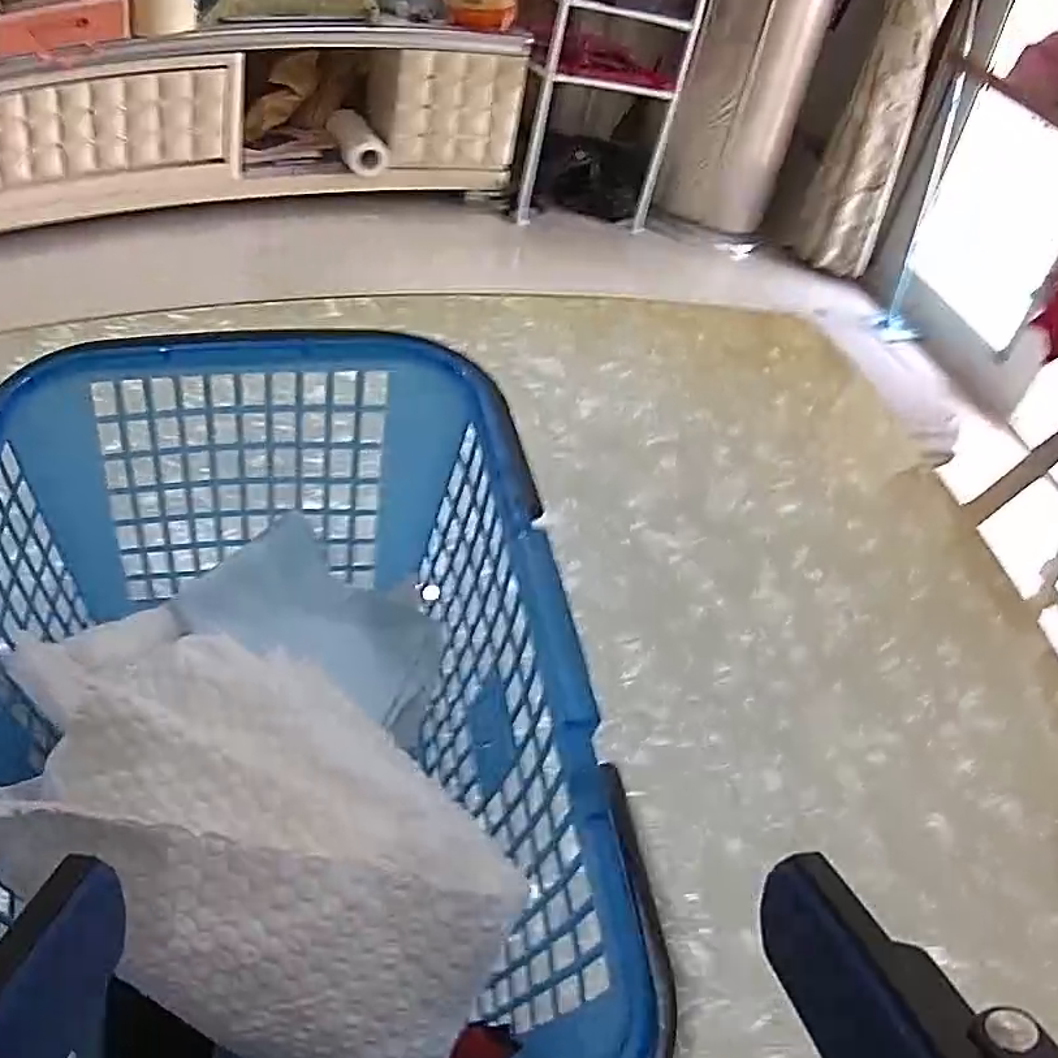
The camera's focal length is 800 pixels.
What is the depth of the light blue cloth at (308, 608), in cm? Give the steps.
True span: about 9.2 cm
Opposite edges: (223, 562), (437, 677)
Span in pixels = sqrt((437 - 223)^2 + (677 - 562)^2) = 243 px
Depth = focal length * true span / span in pixels = 800 * 9.2 / 243 = 30.3 cm
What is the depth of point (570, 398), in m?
0.497
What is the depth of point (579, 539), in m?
0.424
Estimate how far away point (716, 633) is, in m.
0.399
